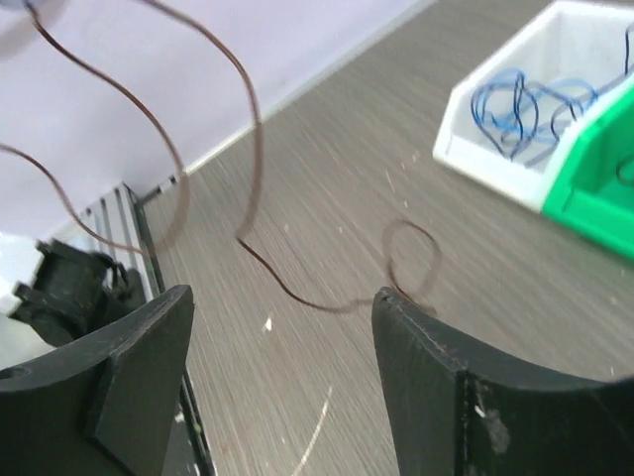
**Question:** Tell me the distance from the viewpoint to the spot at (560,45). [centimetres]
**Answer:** 44.4 cm

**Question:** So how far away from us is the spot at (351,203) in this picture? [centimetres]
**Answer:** 48.5 cm

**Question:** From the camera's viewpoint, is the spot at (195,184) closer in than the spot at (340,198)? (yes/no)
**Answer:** no

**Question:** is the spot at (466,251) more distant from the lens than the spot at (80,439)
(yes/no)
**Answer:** yes

